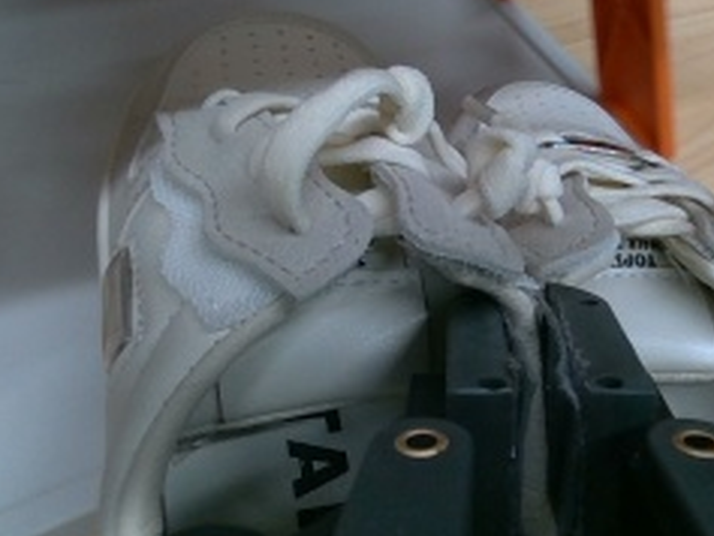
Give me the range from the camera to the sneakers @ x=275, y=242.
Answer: Roughly 10 cm.
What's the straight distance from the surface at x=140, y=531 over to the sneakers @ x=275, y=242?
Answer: About 4 cm apart.
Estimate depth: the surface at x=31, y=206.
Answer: 21 cm.
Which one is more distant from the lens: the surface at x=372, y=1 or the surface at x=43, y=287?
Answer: Probably the surface at x=372, y=1.
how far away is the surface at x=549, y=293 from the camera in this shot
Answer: 10 cm or so.
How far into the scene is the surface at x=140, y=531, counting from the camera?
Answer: It's roughly 9 cm from the lens.
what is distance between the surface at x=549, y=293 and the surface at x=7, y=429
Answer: roughly 14 cm
